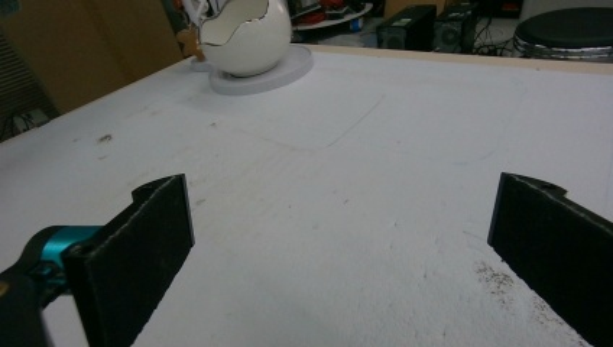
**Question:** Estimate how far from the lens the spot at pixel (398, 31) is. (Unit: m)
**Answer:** 1.525 m

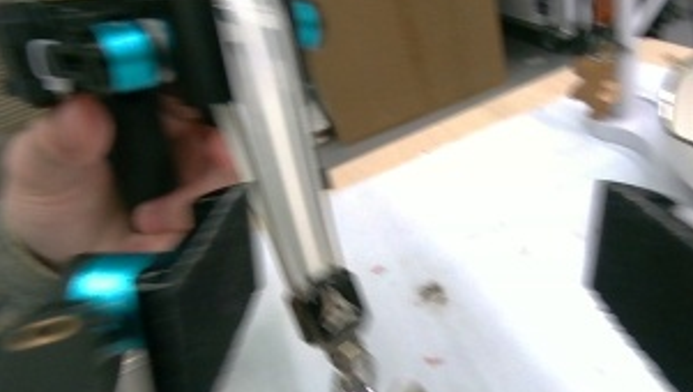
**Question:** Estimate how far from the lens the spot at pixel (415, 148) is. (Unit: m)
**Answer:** 0.551 m

